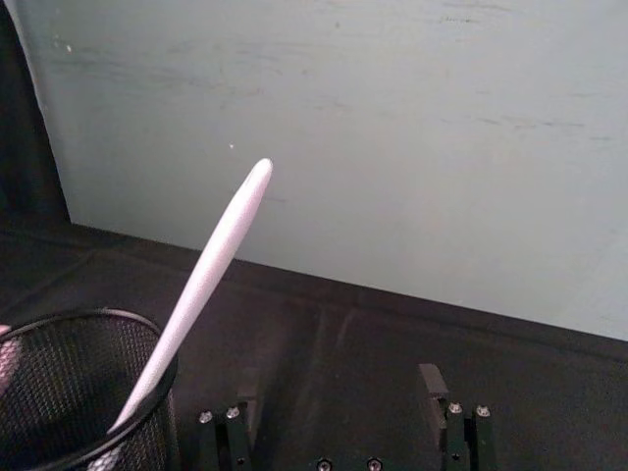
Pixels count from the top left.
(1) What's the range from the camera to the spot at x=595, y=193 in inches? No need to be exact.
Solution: 23
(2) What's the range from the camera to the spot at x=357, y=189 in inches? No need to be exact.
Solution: 27
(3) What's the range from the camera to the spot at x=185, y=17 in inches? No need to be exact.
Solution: 25
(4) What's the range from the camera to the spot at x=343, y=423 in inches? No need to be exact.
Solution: 11
